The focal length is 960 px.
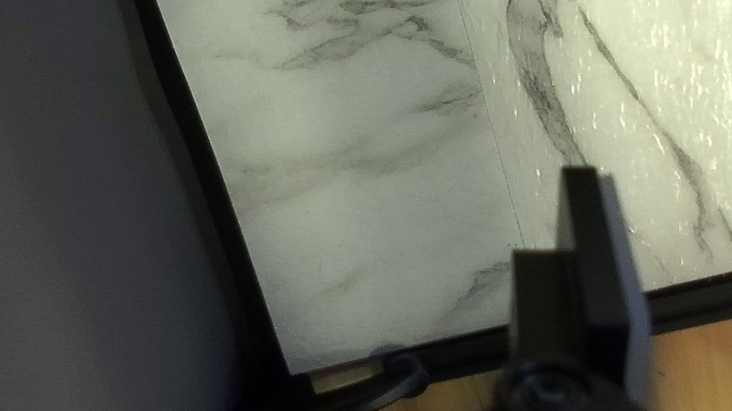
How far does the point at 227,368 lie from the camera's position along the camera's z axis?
579 millimetres

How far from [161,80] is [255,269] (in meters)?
0.119

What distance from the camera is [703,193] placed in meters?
0.532

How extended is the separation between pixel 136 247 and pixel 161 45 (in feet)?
0.377

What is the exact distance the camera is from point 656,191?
53.6 centimetres

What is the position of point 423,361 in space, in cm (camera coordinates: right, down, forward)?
(3.4, 9.2, 58.0)

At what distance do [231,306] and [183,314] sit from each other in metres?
0.050

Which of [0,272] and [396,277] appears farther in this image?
[396,277]

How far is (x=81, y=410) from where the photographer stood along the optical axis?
1.441ft

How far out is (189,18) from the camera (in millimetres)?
540

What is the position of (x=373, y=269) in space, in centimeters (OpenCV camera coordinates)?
(0.5, 3.7, 57.3)

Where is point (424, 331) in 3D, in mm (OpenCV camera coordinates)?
(35, 75, 581)

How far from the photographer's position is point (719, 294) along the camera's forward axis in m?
0.545

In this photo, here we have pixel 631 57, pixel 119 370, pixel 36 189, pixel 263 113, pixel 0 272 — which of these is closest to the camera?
pixel 0 272

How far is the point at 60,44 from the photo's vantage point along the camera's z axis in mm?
477

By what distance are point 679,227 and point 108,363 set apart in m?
0.309

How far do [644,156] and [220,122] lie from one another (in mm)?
236

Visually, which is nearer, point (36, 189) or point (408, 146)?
point (36, 189)

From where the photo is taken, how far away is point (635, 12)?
1.663 ft

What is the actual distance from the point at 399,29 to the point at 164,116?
138mm

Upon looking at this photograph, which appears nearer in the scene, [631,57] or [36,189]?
[36,189]

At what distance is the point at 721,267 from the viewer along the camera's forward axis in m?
0.545

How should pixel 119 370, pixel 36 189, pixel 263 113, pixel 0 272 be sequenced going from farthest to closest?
1. pixel 263 113
2. pixel 119 370
3. pixel 36 189
4. pixel 0 272
